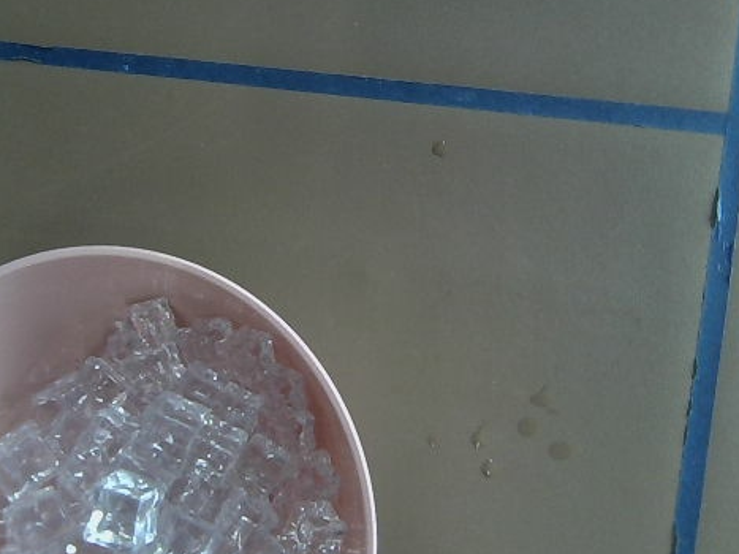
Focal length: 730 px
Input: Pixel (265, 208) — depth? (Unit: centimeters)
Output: 35.3 cm
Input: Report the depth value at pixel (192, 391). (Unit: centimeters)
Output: 31.3 cm
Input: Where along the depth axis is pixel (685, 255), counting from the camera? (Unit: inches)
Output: 13.4 in
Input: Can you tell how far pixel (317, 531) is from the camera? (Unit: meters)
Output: 0.304 m
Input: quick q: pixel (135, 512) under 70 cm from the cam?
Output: Yes
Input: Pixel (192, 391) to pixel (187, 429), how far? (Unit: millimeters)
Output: 16 mm
